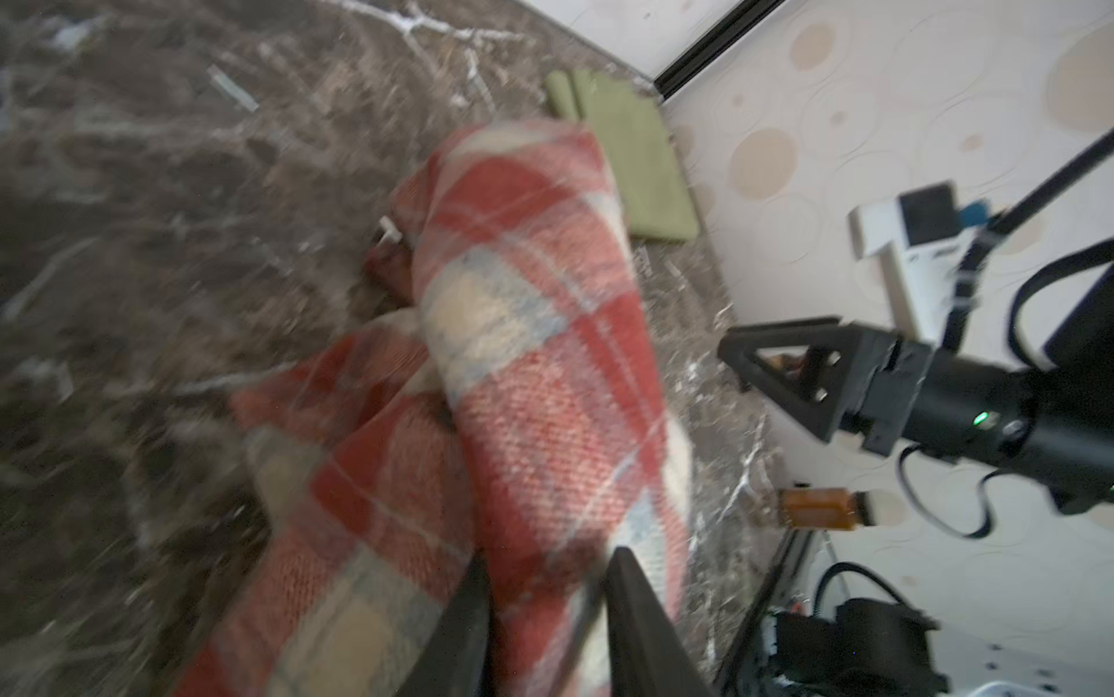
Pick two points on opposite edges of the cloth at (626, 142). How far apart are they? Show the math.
Real size ≈ 24.6 cm
Edge pixels: (580, 69), (688, 240)
Apparent size = √((688 - 580)² + (240 - 69)²) = 202 px
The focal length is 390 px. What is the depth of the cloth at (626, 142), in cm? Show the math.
Depth = focal length × real size / apparent size = 390 × 24.6 / 202 = 47.5 cm
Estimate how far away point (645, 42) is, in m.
0.636
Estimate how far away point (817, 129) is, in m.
0.598
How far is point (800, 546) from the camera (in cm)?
57.3
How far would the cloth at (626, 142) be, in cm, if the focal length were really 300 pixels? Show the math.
Depth = focal length × real size / apparent size = 300 × 24.6 / 202 = 36.5 cm
